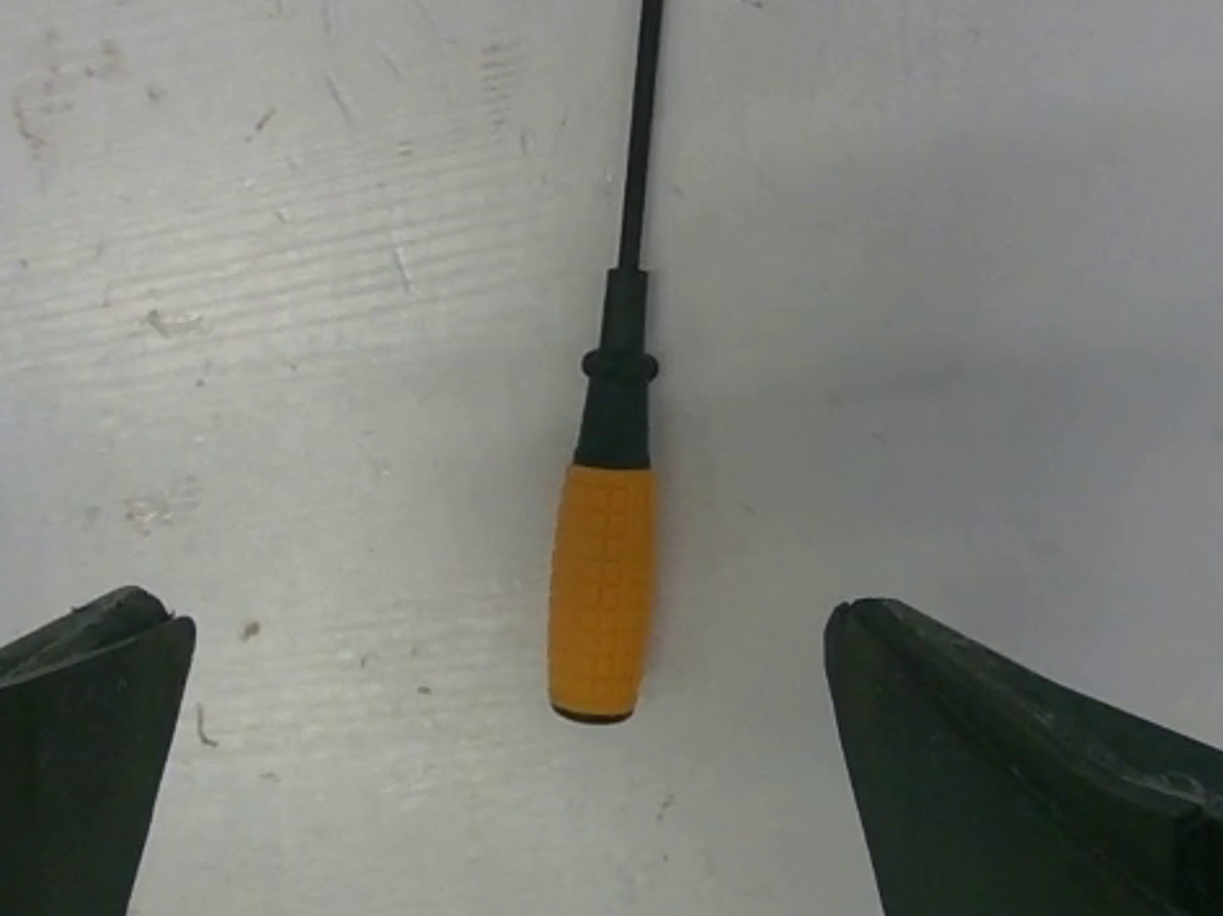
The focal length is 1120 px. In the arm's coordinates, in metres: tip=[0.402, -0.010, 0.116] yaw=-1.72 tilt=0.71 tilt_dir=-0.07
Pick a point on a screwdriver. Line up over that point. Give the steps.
Screwdriver: pixel (602, 525)
Spot straight below the gripper: (536, 477)
Error right in the picture ~ 0.014 m
Error up in the picture ~ -0.007 m
Picture right, in the arm's axes = (cos(yaw), sin(yaw)) = (cos(-1.72), sin(-1.72)) = (-0.149, -0.989)
Picture up, in the arm's axes = (-sin(yaw), cos(yaw)) = (0.989, -0.149)
Move = error right * picture right + error up * picture up = 0.014 * (-0.149, -0.989) + (-0.007) * (0.989, -0.149) = (-0.009, -0.013) m
Target = tip + move = (0.402, -0.010) + (-0.009, -0.013) = (0.393, -0.023) m
Distance to move = sqrt((-0.009)**2 + (-0.013)**2) = 0.016 m
Already lined up (within 0.02 m)? 0.016 < 0.02, so yes
